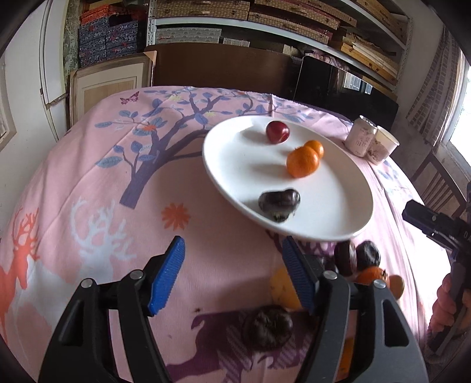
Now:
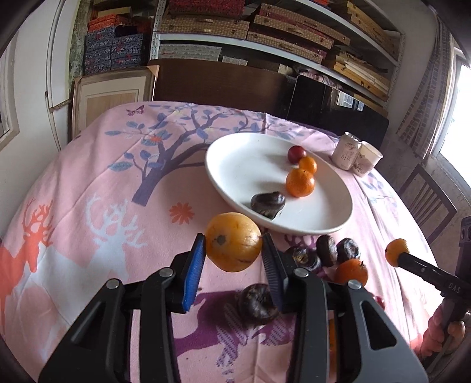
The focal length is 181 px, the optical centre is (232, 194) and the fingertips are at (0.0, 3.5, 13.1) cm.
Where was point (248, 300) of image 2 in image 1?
[255, 327]
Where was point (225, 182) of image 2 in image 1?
[224, 175]
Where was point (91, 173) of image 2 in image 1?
[78, 173]
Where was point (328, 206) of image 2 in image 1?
[346, 203]
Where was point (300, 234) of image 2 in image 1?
[317, 240]
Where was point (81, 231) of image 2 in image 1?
[66, 242]
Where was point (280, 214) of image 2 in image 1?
[292, 215]
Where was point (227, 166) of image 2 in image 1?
[228, 155]
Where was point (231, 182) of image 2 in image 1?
[232, 174]
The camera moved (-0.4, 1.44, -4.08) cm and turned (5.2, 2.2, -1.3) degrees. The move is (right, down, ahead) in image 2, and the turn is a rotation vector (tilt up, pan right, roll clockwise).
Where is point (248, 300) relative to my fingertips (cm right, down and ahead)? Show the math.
In image 1: (255, 327)
Lens distortion: too large to triangulate
Depth by eye ~ 13.7 cm
Right of the camera ~ 1.3 cm
Down from the camera ~ 9.2 cm
Offset = (right, down, depth) - fingertips = (1.3, 9.2, 13.7) - (0.0, 3.5, 13.1) = (1.3, 5.7, 0.6) cm
Between the fingers? no
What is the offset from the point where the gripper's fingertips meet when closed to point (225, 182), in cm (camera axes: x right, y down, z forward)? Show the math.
In image 1: (224, 175)
Lens distortion: small
With the camera's turn undone = (224, 175) rotated by (-5.2, -2.2, 1.3) degrees = (217, 191)
Disparity in y = 191 - 182 = 9 px, too small to triangulate
Depth by eye ~ 26.2 cm
Right of the camera = (x - centre x) * depth / focal length = (225 - 232) * 26.2 / 181 = -1.0 cm
Down from the camera = (y - centre y) * depth / focal length = (182 - 194) * 26.2 / 181 = -1.7 cm
Offset = (right, down, depth) - fingertips = (-1.0, -1.7, 26.2) - (0.0, 3.5, 13.1) = (-1.0, -5.2, 13.1) cm
Between the fingers? no
